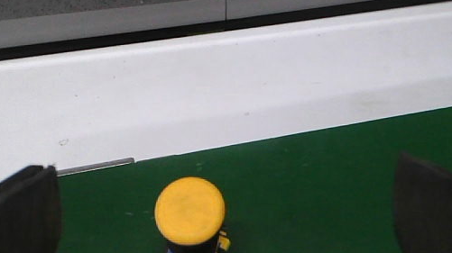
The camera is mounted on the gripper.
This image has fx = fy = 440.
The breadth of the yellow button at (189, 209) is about 37 mm.
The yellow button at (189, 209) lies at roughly 235 mm from the camera.
